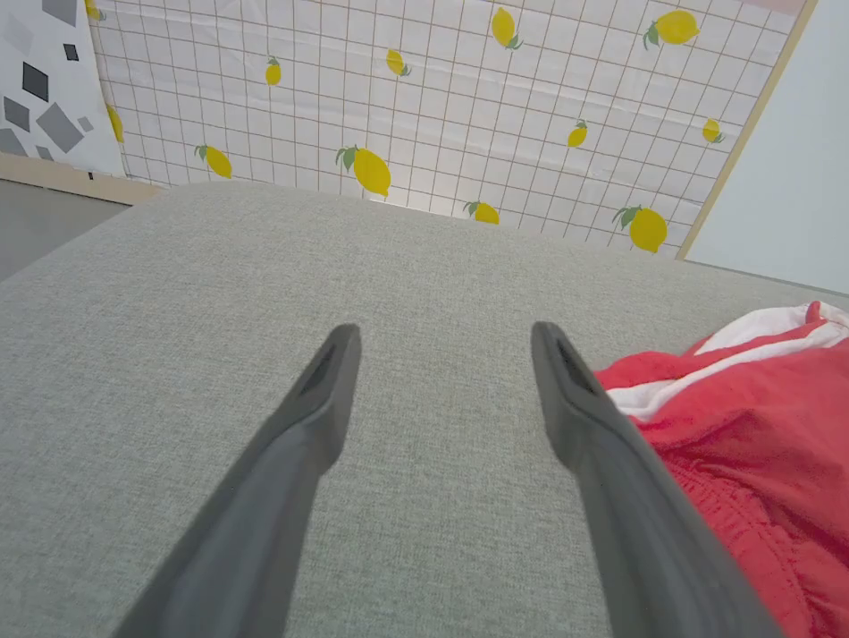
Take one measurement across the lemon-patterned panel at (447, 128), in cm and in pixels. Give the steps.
Physical size ≈ 123.4 cm
Opposite edges: (123, 128), (745, 128)
Size in the image = 745 - 123 = 622 px
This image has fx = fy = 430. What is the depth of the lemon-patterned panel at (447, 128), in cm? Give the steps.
Depth = focal length × physical size / size in the image = 430 × 123.4 / 622 = 85.3 cm
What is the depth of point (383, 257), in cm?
32.2
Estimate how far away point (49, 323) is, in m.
0.235
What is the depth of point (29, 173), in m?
1.018
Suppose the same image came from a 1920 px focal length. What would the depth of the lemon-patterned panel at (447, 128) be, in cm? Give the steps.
Depth = focal length × physical size / size in the image = 1920 × 123.4 / 622 = 380.9 cm
